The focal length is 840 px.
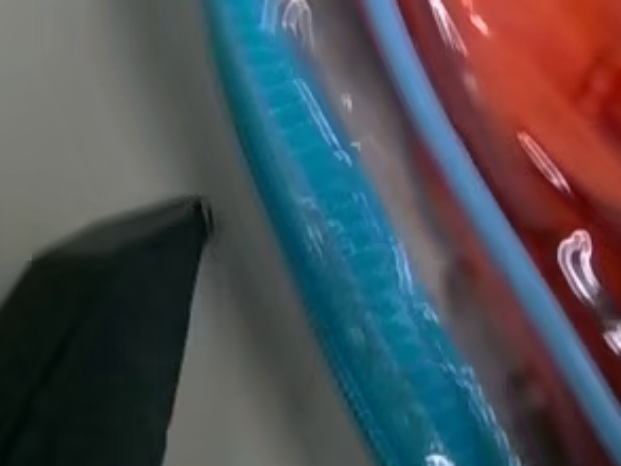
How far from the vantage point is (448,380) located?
91 millimetres

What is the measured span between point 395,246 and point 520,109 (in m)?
0.03

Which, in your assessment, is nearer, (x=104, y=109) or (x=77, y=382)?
(x=77, y=382)

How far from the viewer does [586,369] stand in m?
0.10

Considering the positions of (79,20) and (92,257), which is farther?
(79,20)

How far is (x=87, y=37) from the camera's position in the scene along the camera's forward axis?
0.387 ft

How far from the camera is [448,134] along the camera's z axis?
0.330 feet

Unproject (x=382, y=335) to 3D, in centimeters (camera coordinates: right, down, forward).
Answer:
(0.8, 1.1, 9.2)

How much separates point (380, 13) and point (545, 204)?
0.103 ft

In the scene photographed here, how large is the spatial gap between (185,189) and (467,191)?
1.47 inches

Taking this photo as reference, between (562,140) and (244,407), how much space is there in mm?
51

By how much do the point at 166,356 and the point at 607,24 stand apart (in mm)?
72

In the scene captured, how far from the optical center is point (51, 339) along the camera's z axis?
0.225 feet

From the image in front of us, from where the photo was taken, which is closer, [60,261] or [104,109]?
[60,261]

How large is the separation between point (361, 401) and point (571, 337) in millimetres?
26

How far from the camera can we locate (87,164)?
0.11 metres

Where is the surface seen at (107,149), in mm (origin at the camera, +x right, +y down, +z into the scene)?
(-26, -11, 113)

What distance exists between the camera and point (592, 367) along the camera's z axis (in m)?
0.10

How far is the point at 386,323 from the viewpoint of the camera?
92 mm

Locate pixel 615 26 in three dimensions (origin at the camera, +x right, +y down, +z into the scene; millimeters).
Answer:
(42, -29, 111)

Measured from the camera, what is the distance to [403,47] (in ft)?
0.34
